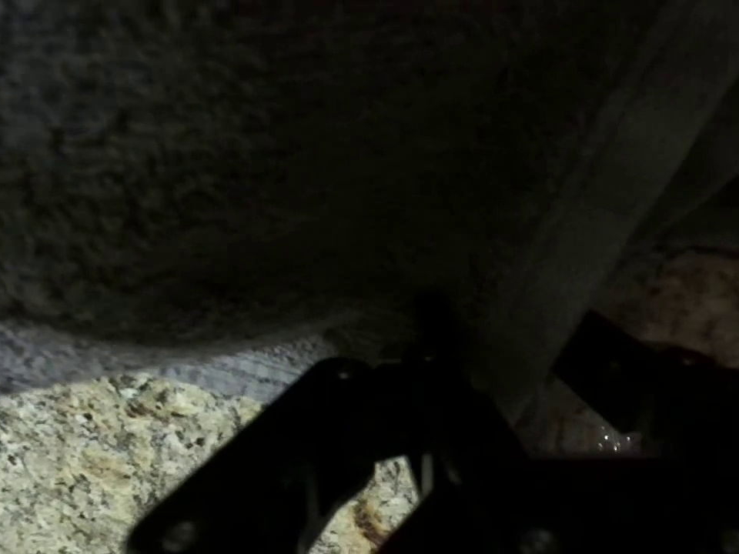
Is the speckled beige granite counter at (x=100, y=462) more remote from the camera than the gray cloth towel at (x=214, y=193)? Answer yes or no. Yes.
